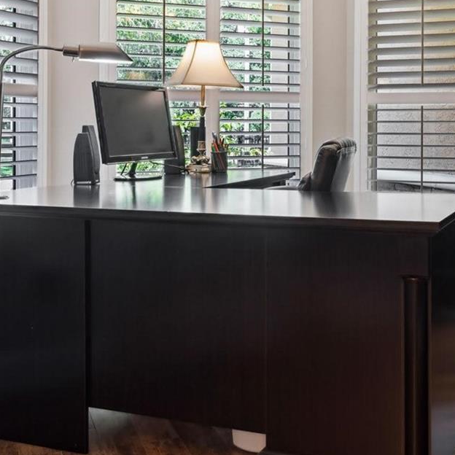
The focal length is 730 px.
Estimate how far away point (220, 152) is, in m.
3.783
